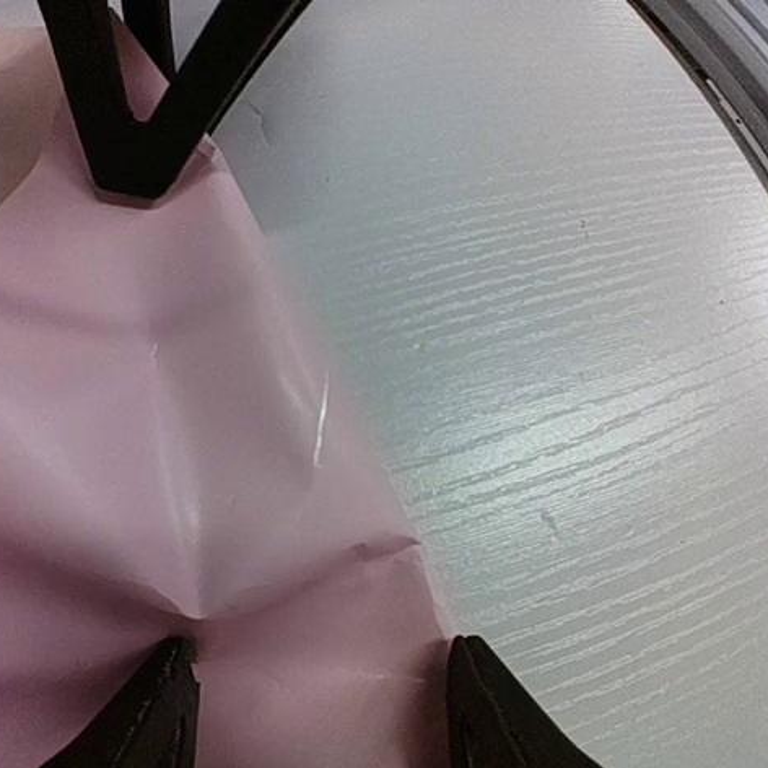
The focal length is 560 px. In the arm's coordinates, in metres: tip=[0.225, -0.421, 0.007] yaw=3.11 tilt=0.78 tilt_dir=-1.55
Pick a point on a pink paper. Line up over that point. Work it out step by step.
Pink paper: at (108, 456)
Where the gripper would land: (325, 663)
Offset right in the image: about -0.046 m
Offset up in the image: about 0.041 m
Image right, in the arm's axes = (cos(yaw), sin(yaw)) = (cos(3.11), sin(3.11)) = (-1.000, 0.032)
Image up, in the arm's axes = (-sin(yaw), cos(yaw)) = (-0.032, -1.000)
Move = offset right * image right + offset up * image up = -0.046 * (-1.000, 0.032) + 0.041 * (-0.032, -1.000) = (0.045, -0.042) m
Target = tip + move = (0.225, -0.421) + (0.045, -0.042) = (0.270, -0.463) m
Distance to move = sqrt(0.045^2 + (-0.042)^2) = 0.062 m
Lined up before moving (within 0.02 m)? 0.062 >= 0.02, so no
